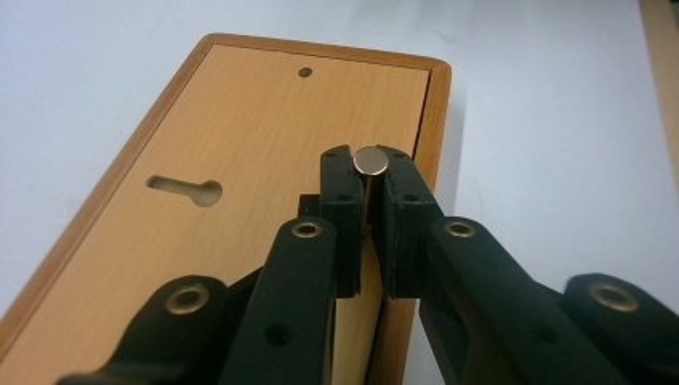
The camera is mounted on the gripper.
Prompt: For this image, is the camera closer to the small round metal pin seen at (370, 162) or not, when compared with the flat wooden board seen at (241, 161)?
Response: Yes

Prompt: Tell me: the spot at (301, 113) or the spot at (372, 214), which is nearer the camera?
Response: The spot at (372, 214)

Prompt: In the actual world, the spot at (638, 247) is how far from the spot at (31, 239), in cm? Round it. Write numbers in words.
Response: Twenty-four centimetres

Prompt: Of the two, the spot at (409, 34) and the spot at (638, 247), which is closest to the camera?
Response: The spot at (638, 247)

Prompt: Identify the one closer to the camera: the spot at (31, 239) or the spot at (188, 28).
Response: The spot at (31, 239)

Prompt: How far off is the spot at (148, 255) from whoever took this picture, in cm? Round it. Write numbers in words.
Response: Eleven centimetres

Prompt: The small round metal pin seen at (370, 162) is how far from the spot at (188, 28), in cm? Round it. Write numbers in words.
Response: Nineteen centimetres

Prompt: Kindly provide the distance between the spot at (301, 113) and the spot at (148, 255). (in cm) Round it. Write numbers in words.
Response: Seven centimetres

